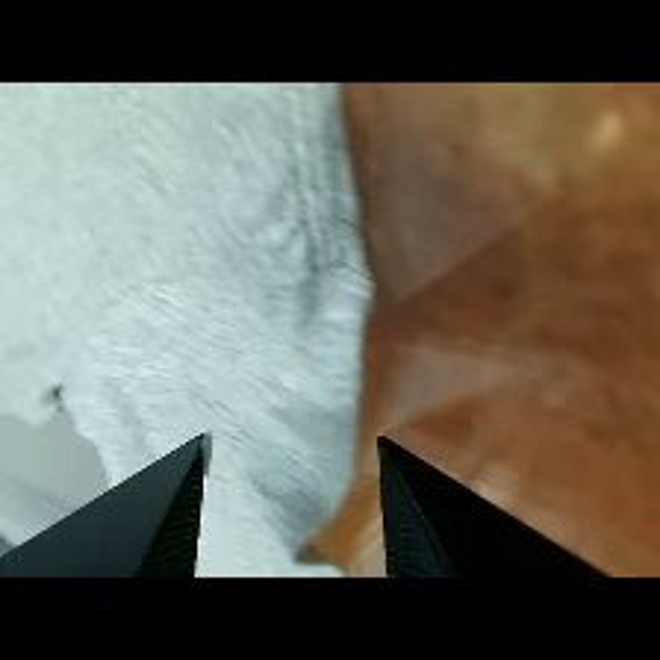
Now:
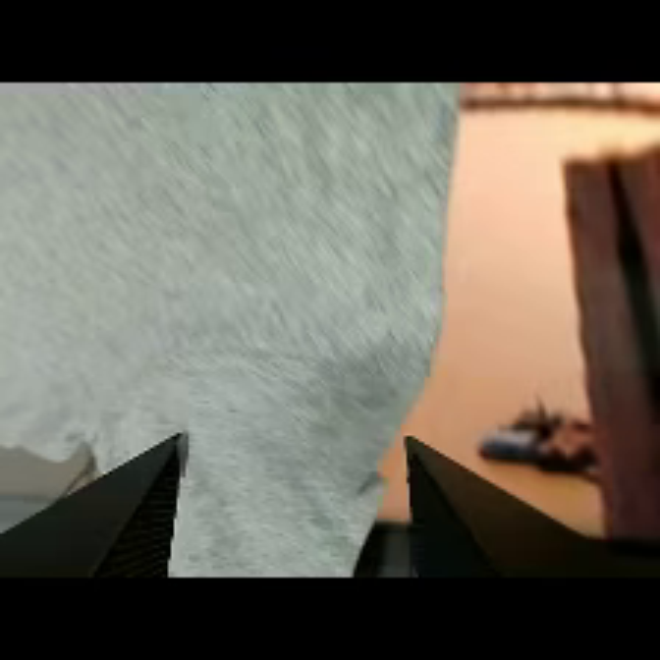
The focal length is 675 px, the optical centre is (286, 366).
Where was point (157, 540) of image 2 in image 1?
on the gripper
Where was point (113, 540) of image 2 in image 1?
on the gripper
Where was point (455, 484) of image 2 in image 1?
on the gripper
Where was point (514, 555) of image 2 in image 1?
on the gripper
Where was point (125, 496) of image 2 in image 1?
on the gripper
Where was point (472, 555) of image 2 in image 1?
on the gripper
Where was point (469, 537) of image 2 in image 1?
on the gripper
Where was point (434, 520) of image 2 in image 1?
on the gripper
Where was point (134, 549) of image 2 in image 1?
on the gripper
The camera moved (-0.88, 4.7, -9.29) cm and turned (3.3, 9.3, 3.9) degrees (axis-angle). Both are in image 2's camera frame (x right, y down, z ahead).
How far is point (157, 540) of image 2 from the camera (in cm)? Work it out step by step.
Same point in image 1: it moves with the camera, so can't triangulate
Estimated depth: about 17.3 cm
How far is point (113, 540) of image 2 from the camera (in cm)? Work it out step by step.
Same point in image 1: it moves with the camera, so can't triangulate
Estimated depth: about 13.9 cm
